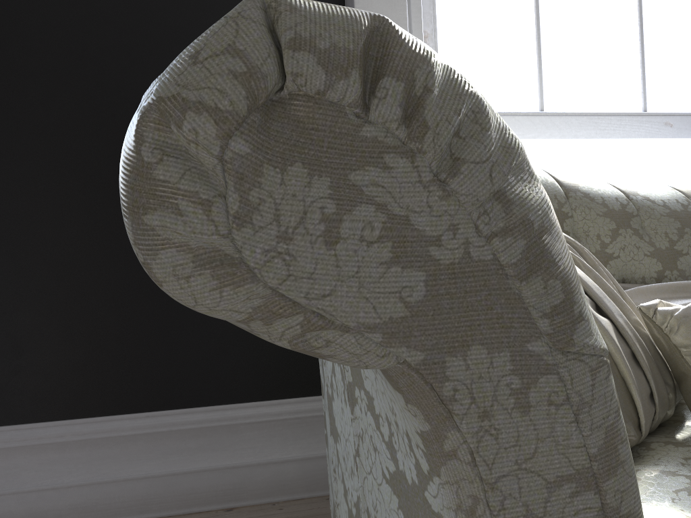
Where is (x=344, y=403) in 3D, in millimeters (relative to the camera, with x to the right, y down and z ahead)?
(-1, 153, 691)

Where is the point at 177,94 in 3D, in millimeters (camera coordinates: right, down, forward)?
(-93, -99, 333)

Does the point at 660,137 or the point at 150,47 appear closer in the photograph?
the point at 150,47

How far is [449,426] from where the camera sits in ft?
1.25

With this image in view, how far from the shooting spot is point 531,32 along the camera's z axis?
2172 mm

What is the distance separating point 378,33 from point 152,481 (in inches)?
72.2

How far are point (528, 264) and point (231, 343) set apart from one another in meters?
1.68

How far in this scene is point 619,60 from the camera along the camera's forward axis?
225 cm

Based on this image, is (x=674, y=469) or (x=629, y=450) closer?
(x=629, y=450)

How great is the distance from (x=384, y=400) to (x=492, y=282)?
0.54ft

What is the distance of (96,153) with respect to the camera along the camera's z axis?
1.89 meters

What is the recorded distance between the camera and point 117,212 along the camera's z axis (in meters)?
1.91

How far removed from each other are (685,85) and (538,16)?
663mm

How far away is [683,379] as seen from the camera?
1000 mm

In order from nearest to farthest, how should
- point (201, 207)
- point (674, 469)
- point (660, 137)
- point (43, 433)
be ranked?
point (201, 207) → point (674, 469) → point (43, 433) → point (660, 137)

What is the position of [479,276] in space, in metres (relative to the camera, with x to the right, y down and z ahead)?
(0.08, 0.00, 0.38)

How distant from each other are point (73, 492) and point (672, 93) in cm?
254

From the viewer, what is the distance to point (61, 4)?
1872 mm

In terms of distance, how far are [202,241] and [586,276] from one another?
90 cm

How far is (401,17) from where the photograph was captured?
1.96m

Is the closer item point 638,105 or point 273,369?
point 273,369

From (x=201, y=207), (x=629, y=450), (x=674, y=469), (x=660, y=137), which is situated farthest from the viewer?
(x=660, y=137)

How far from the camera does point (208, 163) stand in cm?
34
